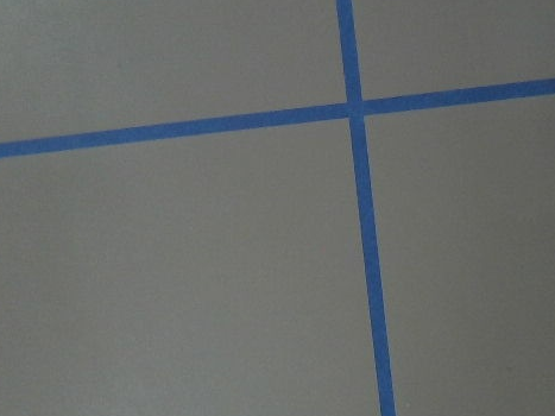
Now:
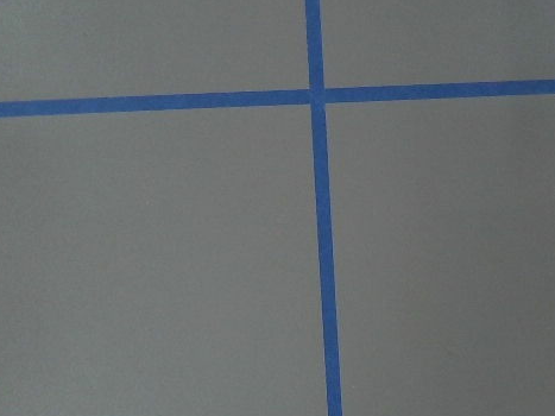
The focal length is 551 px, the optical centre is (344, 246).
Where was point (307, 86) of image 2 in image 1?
[344, 99]
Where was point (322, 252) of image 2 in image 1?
[369, 270]
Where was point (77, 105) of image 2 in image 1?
[117, 135]
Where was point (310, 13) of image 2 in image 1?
[344, 23]
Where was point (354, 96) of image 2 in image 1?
[394, 106]
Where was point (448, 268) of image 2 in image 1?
[502, 279]
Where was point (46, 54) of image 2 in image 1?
[84, 86]
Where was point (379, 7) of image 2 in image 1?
[416, 10]
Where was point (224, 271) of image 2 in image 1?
[270, 293]
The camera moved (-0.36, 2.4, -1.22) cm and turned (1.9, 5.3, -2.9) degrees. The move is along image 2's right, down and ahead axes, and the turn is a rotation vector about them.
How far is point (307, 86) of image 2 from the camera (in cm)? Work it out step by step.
In image 1: (344, 99)
Lens distortion: small
With the camera's turn undone = (344, 99) rotated by (-1.9, -5.3, 2.9) degrees = (300, 117)
Shift in y = 117 − 86 = 31 px
Pixels from centre = 117 − 246 = -129 px
Depth = (focal length × move down − pixels from centre × move ahead) / shift = (551 × 2.4 − (-129) × (-1.22)) / 31 = (1322.4 − 157.38) / 31 = 1165.02 / 31 = 37.6 cm
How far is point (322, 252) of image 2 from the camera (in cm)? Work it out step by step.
In image 1: (369, 270)
Lens distortion: small
With the camera's turn undone = (369, 270) rotated by (-1.9, -5.3, 2.9) degrees = (316, 288)
Shift in y = 288 − 252 = 36 px
Pixels from centre = 288 − 246 = 42 px
Depth = (focal length × move down − pixels from centre × move ahead) / shift = (551 × 2.4 − 42 × (-1.22)) / 36 = (1322.4 − (-51.24)) / 36 = 1373.64 / 36 = 38.2 cm
